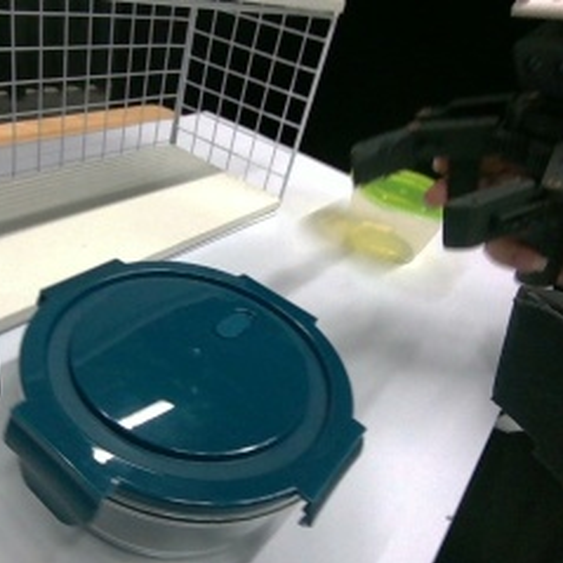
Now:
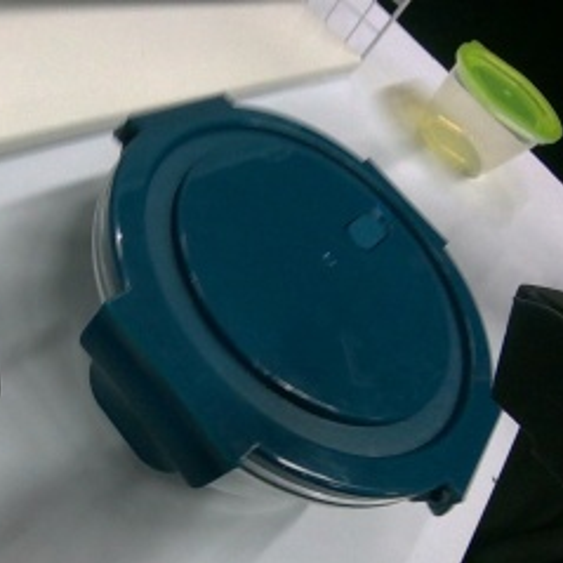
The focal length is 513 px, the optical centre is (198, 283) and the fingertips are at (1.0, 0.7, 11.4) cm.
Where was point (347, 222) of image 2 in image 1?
[215, 322]
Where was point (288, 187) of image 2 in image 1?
[167, 306]
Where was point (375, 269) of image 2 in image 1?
[240, 349]
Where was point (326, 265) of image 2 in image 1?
[193, 355]
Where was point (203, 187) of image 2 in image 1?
[93, 324]
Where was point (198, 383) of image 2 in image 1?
[76, 445]
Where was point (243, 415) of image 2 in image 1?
[113, 464]
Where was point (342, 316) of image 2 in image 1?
[204, 385]
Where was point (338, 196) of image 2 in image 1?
[208, 305]
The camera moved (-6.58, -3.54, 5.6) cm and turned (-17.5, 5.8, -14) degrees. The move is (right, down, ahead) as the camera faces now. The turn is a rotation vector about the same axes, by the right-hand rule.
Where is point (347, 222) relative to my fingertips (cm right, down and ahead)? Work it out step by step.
Match in image 1: (215, 322)
Lens distortion: small
Without the rotation = (215, 322) rotated by (17.5, -5.8, 14) degrees = (172, 161)
Disparity in x = 172 - 347 = -175 px
Pixels from centre = 172 - 198 = -26 px
Depth = (focal length × move right - pixels from centre × move ahead) / disparity = (513 × (-6.58) - (-26) × 5.6) / (-175) = (-3375.54 - (-145.6)) / (-175) = -3229.94 / (-175) = 18.5 cm
Right of the camera = (x - centre x) × depth / focal length = (347 - 198) × 18.5 / 513 = 5.4 cm
Down from the camera = (y - centre y) × depth / focal length = (222 - 283) × 18.5 / 513 = -2.2 cm
Offset = (right, down, depth) - fingertips = (5.4, -2.2, 18.5) - (1.0, 0.7, 11.4) = (4.4, -2.9, 7.1) cm
If I closed now, would that point be between the fingertips? no
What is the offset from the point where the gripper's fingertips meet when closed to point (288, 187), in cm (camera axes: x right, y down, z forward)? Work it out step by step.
Match in image 1: (167, 306)
Lens distortion: small
Without the rotation = (167, 306) rotated by (17.5, -5.8, 14) degrees = (127, 132)
Disparity in x = 127 - 288 = -161 px
Pixels from centre = 127 - 198 = -71 px
Depth = (focal length × move right - pixels from centre × move ahead) / disparity = (513 × (-6.58) - (-71) × 5.6) / (-161) = (-3375.54 - (-397.6)) / (-161) = -2977.94 / (-161) = 18.5 cm
Right of the camera = (x - centre x) × depth / focal length = (288 - 198) × 18.5 / 513 = 3.2 cm
Down from the camera = (y - centre y) × depth / focal length = (187 - 283) × 18.5 / 513 = -3.5 cm
Offset = (right, down, depth) - fingertips = (3.2, -3.5, 18.5) - (1.0, 0.7, 11.4) = (2.2, -4.2, 7.1) cm
If I closed now, would that point be between the fingertips? no
